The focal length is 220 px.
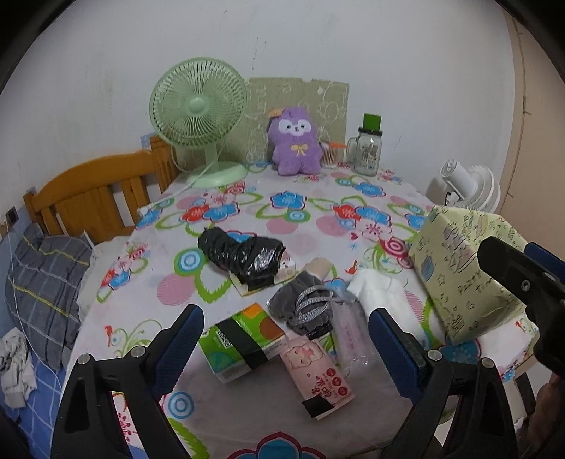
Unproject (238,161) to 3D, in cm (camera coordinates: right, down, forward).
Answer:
(-15.2, -27.8, 66.0)

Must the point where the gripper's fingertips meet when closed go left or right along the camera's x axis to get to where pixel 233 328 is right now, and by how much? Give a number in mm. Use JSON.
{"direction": "left", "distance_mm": 47}

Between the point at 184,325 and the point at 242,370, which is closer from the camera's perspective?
the point at 184,325

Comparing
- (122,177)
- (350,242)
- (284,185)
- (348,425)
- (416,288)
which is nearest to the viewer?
(348,425)

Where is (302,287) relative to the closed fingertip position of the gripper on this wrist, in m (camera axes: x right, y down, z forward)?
(0.017, 0.002, 0.066)

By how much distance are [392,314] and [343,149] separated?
552 millimetres

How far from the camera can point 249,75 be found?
0.49 m

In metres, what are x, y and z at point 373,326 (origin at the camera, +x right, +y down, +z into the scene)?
(0.045, 0.041, 0.100)

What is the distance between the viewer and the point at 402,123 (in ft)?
2.02

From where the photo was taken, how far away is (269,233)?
1.153 feet

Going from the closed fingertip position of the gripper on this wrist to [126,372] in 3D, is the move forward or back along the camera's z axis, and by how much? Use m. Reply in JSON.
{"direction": "back", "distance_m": 0.080}

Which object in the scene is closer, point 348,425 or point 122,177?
point 348,425

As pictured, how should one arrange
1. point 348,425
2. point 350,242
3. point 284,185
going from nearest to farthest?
point 348,425
point 350,242
point 284,185

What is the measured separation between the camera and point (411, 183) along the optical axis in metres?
0.78

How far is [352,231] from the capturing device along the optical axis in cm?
35.9

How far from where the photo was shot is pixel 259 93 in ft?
1.75

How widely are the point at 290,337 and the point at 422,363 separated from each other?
6.46 inches

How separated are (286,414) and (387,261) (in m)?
0.25

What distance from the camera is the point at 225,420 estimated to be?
0.450 feet

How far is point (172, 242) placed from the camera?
33.3 cm

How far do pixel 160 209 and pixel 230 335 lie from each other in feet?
1.22

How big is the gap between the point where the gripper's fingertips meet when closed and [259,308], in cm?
8.0

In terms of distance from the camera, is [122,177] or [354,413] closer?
[354,413]

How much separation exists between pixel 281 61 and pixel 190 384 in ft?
2.47

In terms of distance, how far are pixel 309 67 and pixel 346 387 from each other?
747mm

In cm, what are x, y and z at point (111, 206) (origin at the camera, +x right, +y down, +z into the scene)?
(-66.5, -15.6, 62.6)

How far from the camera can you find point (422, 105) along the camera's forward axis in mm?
566
